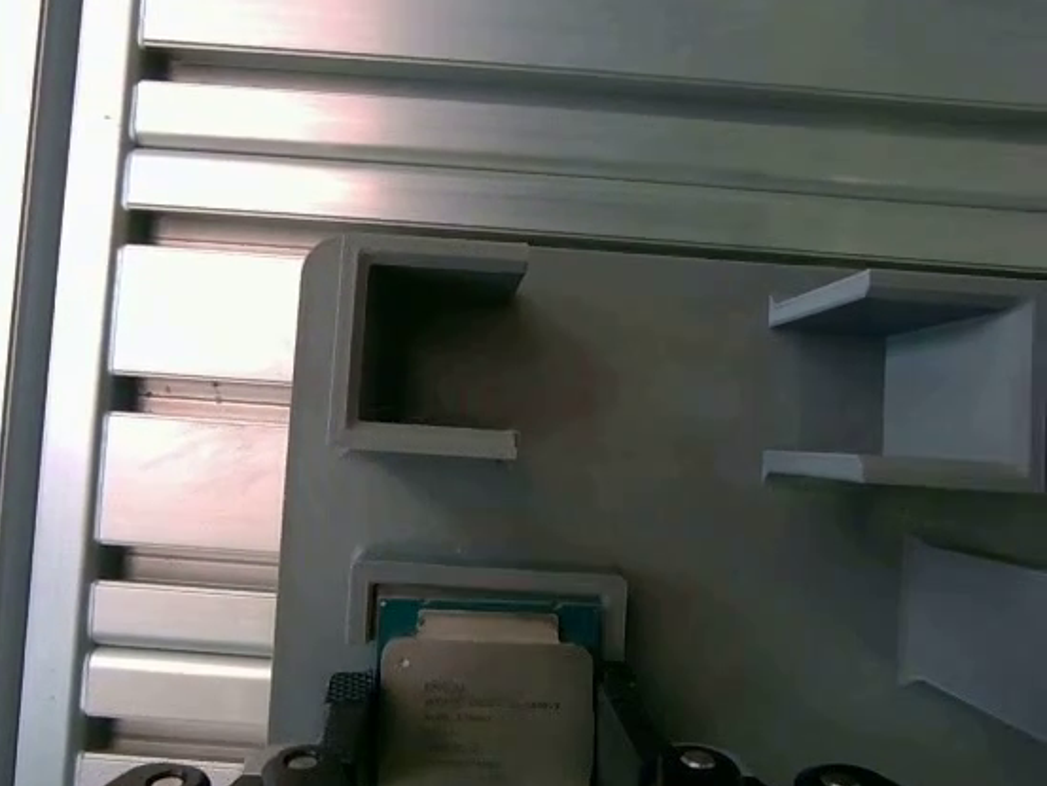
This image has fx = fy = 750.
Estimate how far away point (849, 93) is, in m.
0.18
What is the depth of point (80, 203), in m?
0.18
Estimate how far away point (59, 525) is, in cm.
17.6
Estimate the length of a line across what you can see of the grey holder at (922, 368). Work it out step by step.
Actual size ≈ 3.7 cm
Edges: (901, 484), (912, 276)
Size in pixels = √((912 − 901)² + (484 − 276)²) = 208 px
